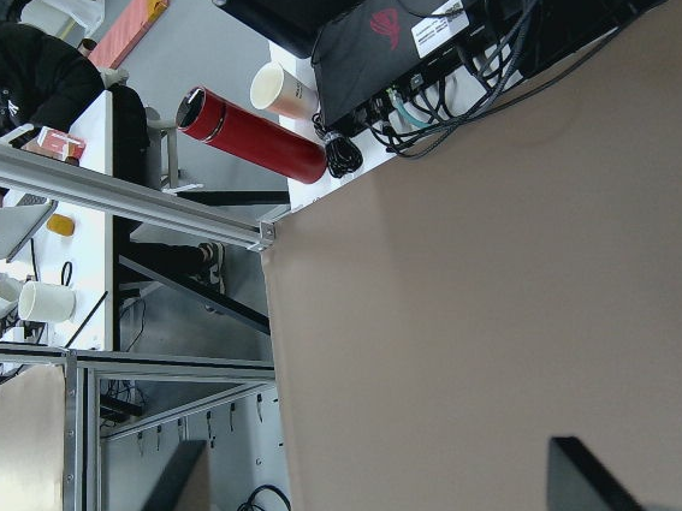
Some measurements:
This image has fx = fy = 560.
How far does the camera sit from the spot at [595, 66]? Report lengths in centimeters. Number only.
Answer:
54.9
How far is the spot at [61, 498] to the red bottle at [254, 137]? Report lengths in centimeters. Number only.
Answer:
80.4
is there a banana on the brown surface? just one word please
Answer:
no
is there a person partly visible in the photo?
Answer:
yes, part of someone in dark clothes is at the upper left.
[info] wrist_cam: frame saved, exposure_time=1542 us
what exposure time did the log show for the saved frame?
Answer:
the log shows an exposure time of 1542 us.
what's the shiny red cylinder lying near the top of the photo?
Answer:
a bottle or thermos
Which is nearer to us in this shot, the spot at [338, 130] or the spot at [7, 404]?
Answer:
spot at [338, 130]
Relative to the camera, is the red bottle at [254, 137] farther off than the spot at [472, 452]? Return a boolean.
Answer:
true
